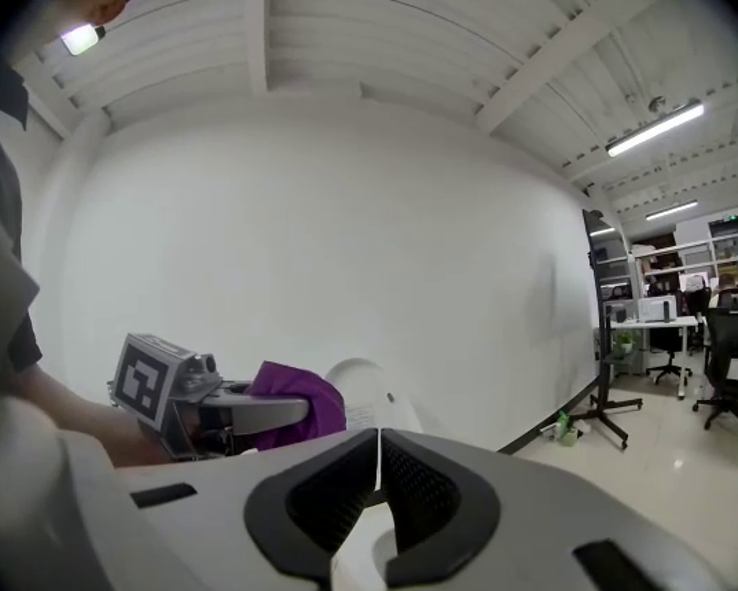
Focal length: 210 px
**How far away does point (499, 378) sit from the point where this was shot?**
54.0 inches.

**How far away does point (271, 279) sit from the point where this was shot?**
42.0 inches.

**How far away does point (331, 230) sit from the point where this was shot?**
47.2 inches.

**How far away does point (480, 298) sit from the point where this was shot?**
55.5 inches.

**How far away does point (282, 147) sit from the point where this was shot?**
47.1 inches.

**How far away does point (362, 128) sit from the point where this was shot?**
54.4 inches.

